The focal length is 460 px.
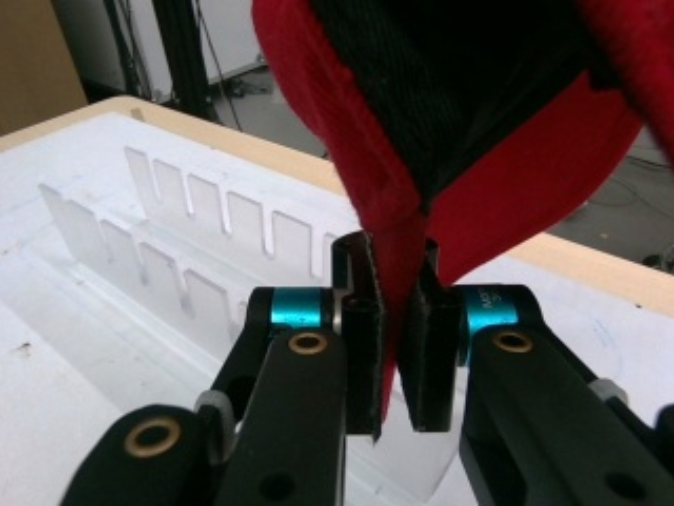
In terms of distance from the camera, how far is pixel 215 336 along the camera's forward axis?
246 mm

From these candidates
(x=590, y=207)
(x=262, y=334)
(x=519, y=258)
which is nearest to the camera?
(x=262, y=334)

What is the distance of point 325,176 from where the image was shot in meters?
0.462

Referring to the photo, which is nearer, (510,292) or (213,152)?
(510,292)

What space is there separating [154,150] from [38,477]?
1.134 feet

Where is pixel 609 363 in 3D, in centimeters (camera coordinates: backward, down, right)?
(-25.6, 6.2, 15.2)

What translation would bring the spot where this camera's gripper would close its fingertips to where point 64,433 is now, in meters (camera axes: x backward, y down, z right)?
(-0.120, 0.086, -0.148)

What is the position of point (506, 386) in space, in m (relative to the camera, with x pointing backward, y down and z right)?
(-0.062, 0.018, 0.023)

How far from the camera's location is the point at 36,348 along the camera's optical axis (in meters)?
0.276

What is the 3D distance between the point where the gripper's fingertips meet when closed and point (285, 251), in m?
0.175

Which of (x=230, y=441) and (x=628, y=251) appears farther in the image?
(x=628, y=251)

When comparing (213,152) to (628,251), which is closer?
(213,152)

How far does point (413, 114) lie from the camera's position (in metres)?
0.072

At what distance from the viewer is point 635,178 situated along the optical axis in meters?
1.633

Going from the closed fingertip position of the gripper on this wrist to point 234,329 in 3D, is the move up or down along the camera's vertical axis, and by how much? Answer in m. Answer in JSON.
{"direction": "down", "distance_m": 0.032}

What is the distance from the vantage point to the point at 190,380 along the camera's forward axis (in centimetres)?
25.5

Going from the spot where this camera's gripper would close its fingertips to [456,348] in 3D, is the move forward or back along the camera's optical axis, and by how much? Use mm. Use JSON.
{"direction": "back", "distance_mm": 29}

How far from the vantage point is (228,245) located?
32.1cm

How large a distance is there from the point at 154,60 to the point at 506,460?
164.2 centimetres

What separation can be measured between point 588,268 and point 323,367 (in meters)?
0.331

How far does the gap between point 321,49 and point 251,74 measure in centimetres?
286.7

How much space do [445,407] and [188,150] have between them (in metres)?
0.449

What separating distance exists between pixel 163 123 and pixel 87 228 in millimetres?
338

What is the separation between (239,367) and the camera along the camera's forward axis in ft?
0.250

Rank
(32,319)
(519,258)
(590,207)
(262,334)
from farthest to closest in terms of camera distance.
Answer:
1. (590,207)
2. (519,258)
3. (32,319)
4. (262,334)

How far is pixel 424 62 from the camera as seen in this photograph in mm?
69

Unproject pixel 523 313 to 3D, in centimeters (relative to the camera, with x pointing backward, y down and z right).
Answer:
(-8.3, 1.1, 3.4)
